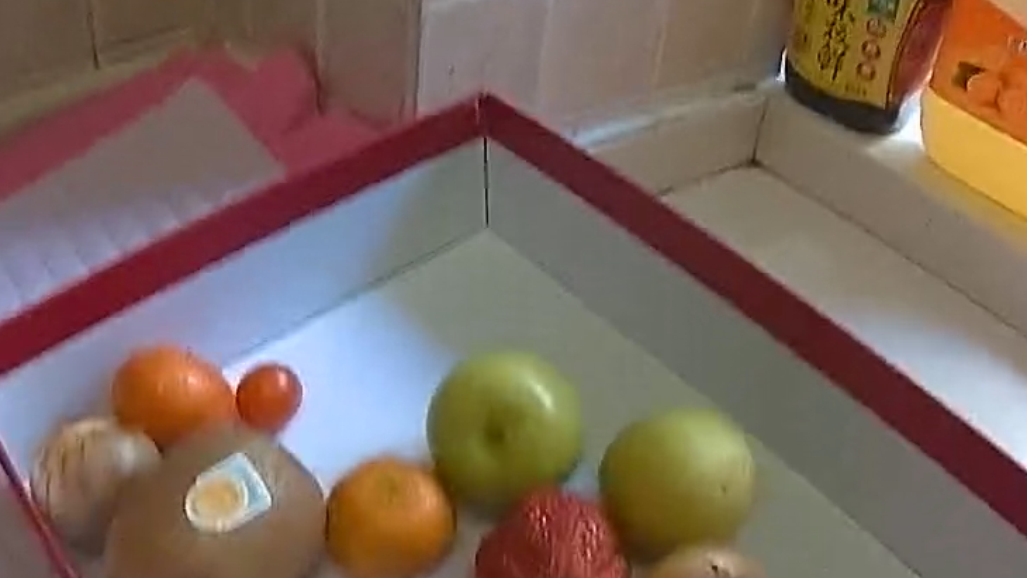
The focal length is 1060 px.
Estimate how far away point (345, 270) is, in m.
0.395
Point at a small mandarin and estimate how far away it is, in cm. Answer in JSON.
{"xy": [388, 519], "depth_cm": 30.5}
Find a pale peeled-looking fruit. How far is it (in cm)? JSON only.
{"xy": [90, 470], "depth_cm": 30.6}
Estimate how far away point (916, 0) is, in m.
0.467
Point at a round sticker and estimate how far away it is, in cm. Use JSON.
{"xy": [227, 494], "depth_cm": 28.4}
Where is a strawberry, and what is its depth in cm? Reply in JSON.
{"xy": [549, 554], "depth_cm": 28.2}
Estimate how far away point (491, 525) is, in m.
0.329
